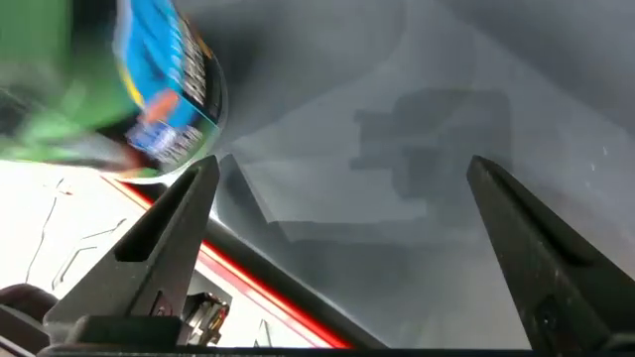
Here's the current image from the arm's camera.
- Distance from camera to the spot at pixel [431, 330]: does it exceed 11 inches?
- no
- I'd like the distance from the camera to the spot at pixel [314, 252]. (in inches)
- 5.3 inches
- Depth ordering question: the spot at pixel [581, 82] in front of the spot at pixel [92, 315] relative to the camera?
- no
